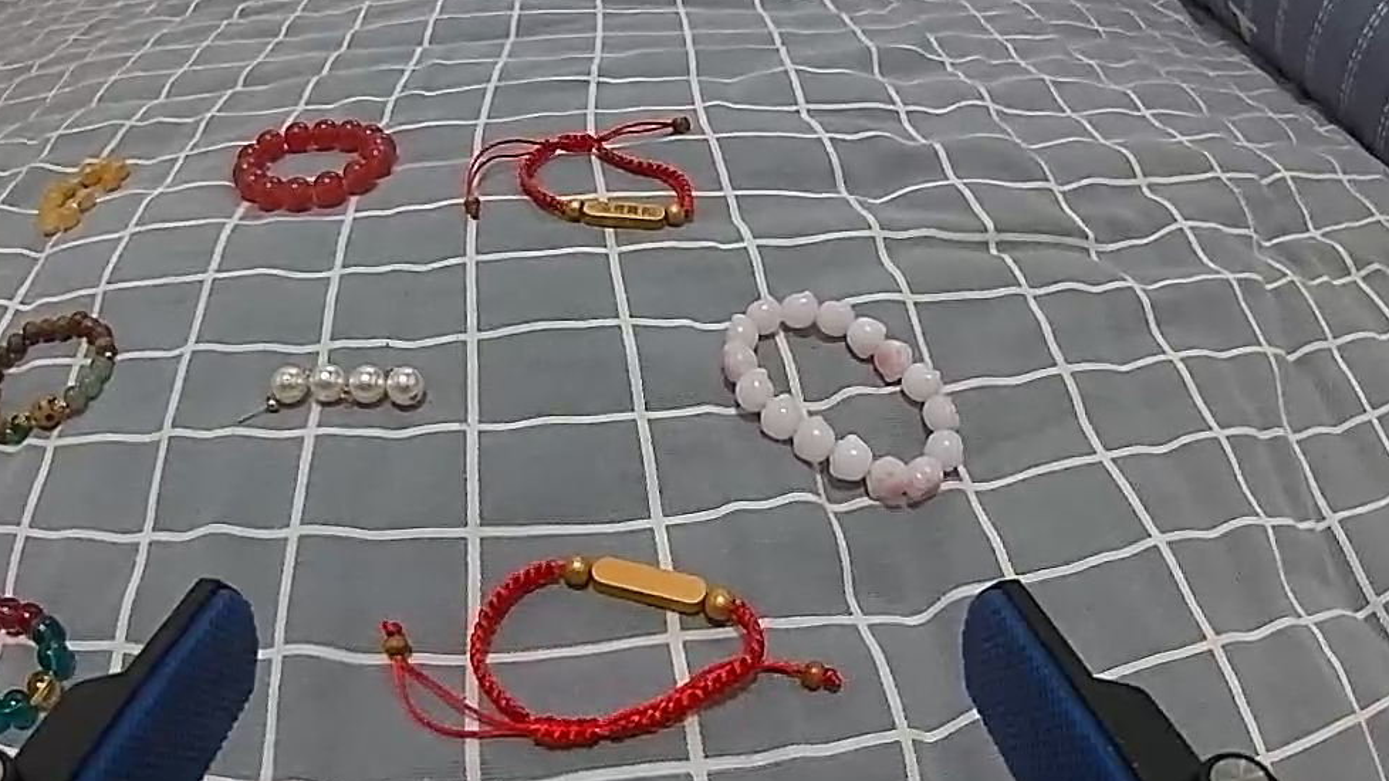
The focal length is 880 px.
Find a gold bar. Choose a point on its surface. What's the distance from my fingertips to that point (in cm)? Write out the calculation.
Where the fingertips would meet: pixel (626, 591), depth ~ 12.9 cm
Gold bar: pixel (631, 581), depth ~ 20.9 cm
Ahead = object depth - fingertip depth = 20.9 - 12.9 = 8.0 cm
Right of the fingertips ~ 0.2 cm
Down from the fingertips ~ 2.0 cm
Distance = sqrt(ahead**2 + right**2 + down**2) = sqrt(8.0**2 + 0.2**2 + 2.0**2) = 8.2 cm
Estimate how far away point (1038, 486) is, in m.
0.233
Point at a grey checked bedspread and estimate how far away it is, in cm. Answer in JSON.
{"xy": [1364, 473], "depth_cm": 23.1}
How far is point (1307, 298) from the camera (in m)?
0.285
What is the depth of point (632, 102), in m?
0.391
